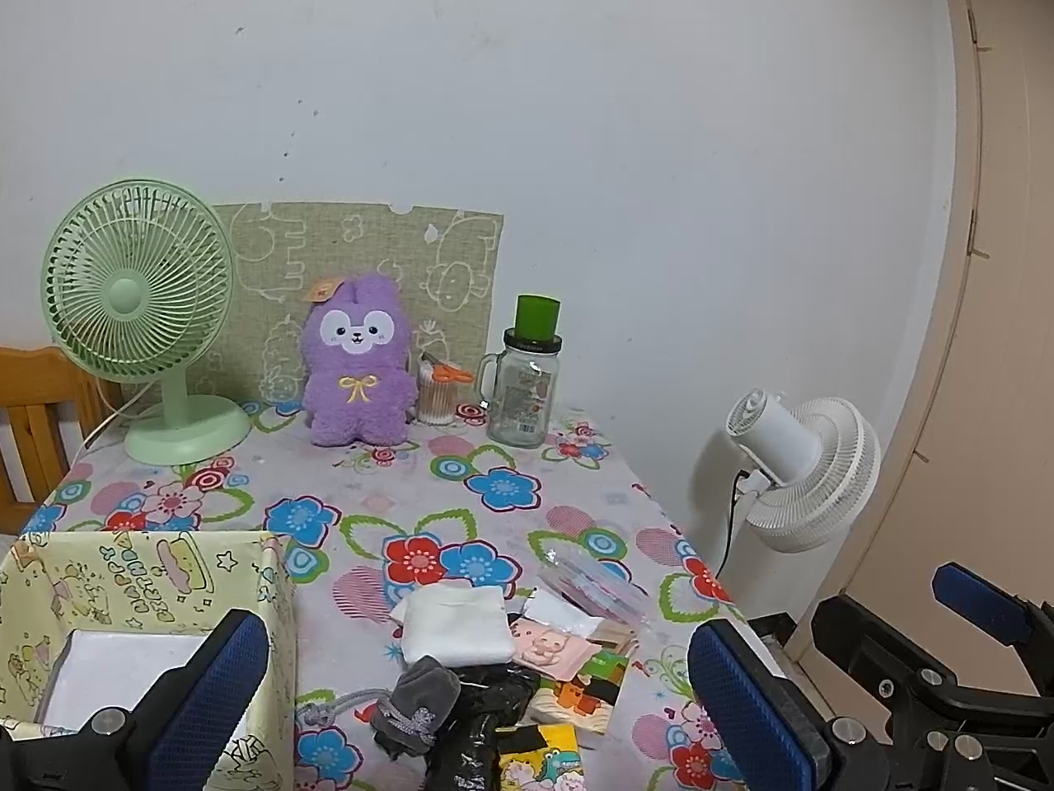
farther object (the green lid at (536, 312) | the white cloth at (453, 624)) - the green lid
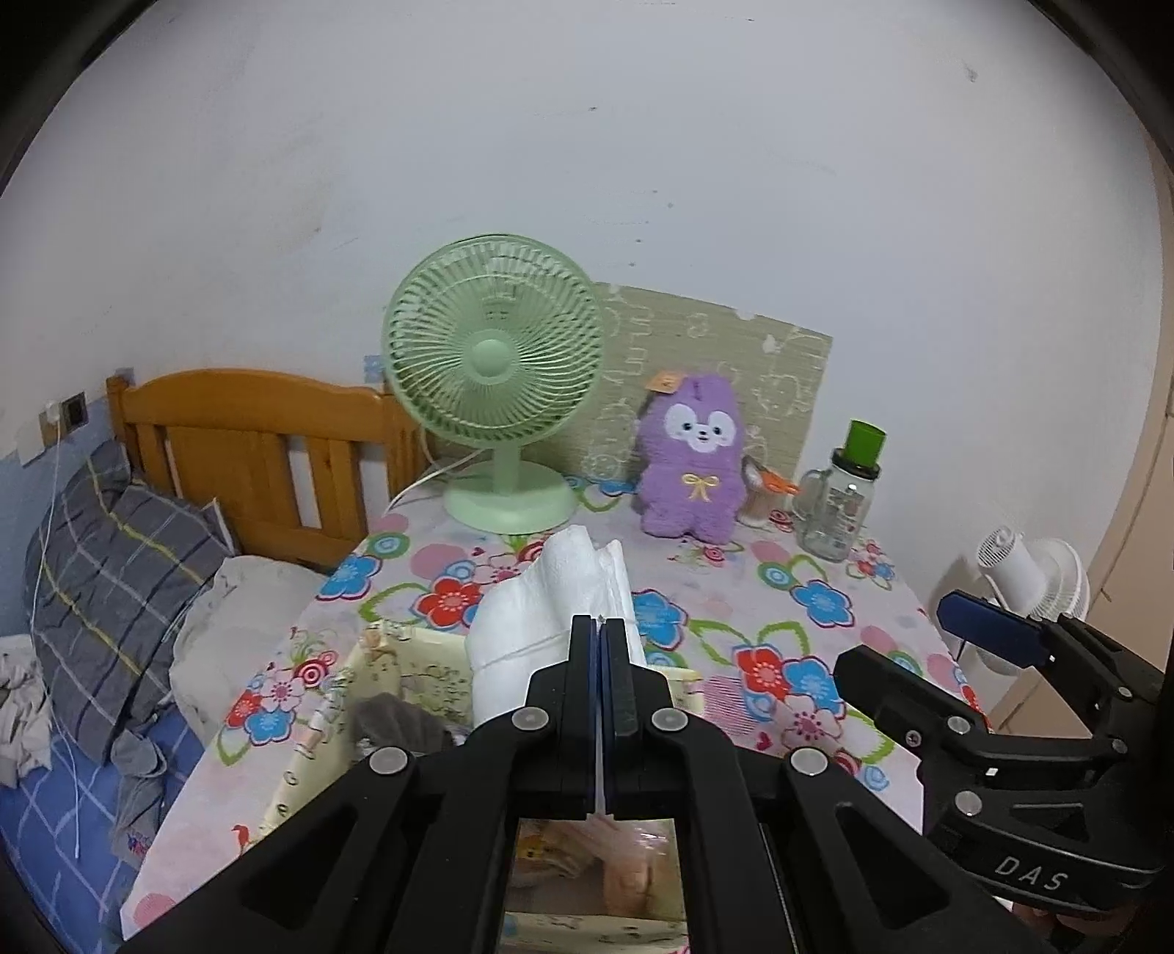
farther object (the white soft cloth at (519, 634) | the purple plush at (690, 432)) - the purple plush
